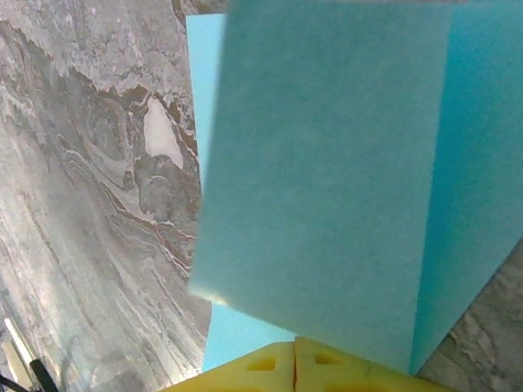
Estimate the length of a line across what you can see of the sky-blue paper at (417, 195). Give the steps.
True size ≈ 5.5 cm
Endpoints: (415, 5), (420, 366)
Size in pixels = √((420 - 415)² + (366 - 5)²) = 361 px
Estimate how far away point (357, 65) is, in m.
0.062
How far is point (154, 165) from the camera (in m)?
0.126
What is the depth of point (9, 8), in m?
0.199
